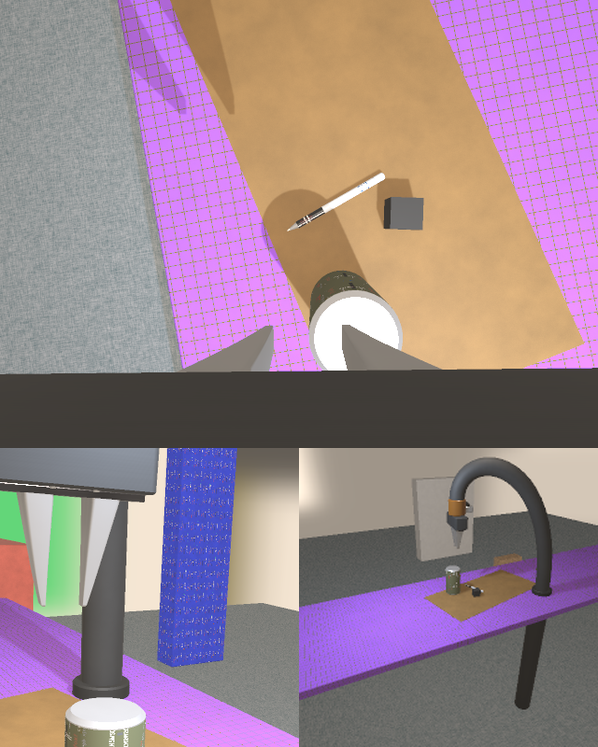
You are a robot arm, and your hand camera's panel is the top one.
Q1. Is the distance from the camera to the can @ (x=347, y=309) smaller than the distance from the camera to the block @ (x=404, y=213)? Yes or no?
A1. Yes.

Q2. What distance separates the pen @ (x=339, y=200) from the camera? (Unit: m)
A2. About 0.344 meters.

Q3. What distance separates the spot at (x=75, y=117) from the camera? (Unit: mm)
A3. About 1149 millimeters.

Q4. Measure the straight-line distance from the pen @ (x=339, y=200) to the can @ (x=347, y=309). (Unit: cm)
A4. About 14.2 centimeters.

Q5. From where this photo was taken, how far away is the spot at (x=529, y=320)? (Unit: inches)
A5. About 13.4 inches.

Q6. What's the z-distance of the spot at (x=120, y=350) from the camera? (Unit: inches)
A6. About 44.4 inches.

